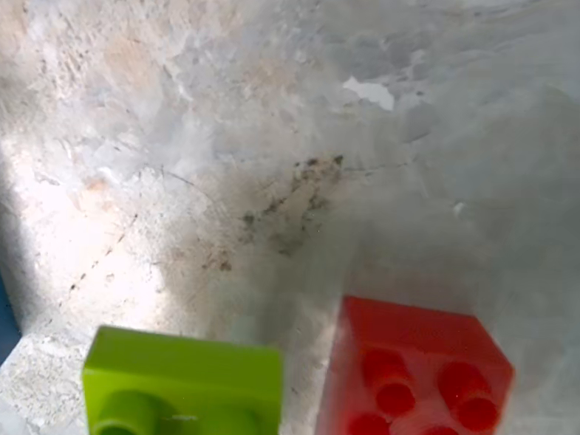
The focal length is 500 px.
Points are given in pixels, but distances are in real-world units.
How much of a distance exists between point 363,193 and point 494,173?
2.7 centimetres

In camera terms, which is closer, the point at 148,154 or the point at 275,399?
the point at 275,399

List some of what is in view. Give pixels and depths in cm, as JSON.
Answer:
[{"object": "lime green brick", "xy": [179, 371], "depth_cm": 8.3}]

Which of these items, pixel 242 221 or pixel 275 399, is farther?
pixel 242 221

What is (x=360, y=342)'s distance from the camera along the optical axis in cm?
11.1

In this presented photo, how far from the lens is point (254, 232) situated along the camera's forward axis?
0.394ft

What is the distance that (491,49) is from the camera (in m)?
0.11

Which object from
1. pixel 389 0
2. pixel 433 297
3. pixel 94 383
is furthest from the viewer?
pixel 433 297

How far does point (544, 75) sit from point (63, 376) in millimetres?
132

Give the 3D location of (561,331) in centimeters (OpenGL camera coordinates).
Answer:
(5.9, -2.4, -13.5)

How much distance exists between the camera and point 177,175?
0.11 meters

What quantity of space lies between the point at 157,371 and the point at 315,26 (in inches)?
2.79

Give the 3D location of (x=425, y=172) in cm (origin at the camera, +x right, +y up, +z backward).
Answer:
(2.8, 1.0, -11.9)

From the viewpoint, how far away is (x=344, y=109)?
0.369 feet

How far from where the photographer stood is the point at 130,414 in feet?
0.26

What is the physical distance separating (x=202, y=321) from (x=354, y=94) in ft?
0.20

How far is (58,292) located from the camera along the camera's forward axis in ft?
0.40

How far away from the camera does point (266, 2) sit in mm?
103
